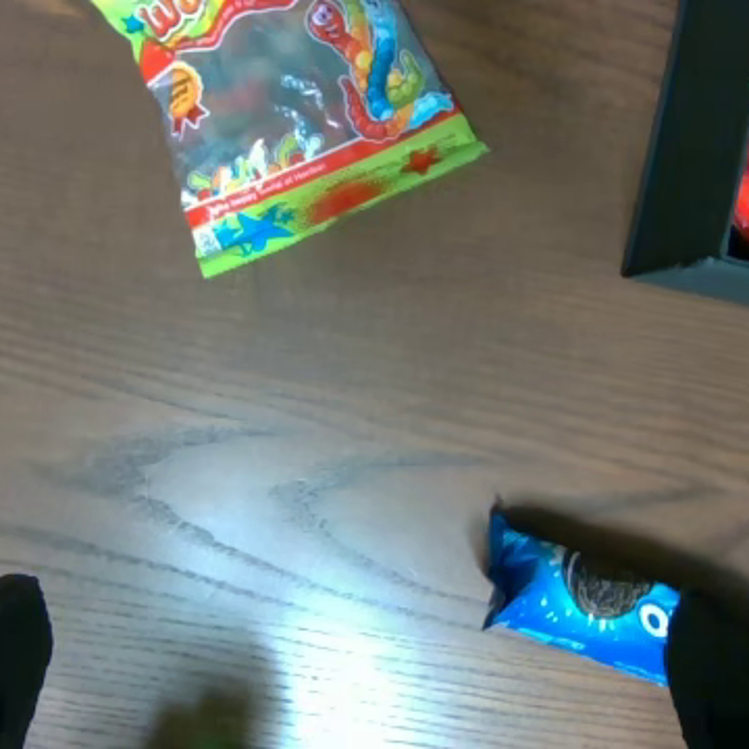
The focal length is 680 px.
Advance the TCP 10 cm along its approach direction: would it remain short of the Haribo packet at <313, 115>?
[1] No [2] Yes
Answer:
[2]
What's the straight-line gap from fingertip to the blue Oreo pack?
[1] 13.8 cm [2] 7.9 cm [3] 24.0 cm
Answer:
[3]
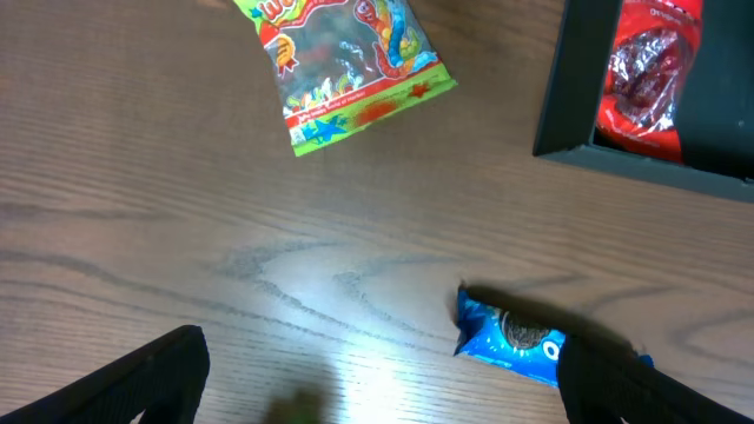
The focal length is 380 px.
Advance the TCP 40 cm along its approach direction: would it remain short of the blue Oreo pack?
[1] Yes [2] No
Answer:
[2]
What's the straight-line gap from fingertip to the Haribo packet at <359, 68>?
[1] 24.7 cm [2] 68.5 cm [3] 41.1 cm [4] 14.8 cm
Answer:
[1]
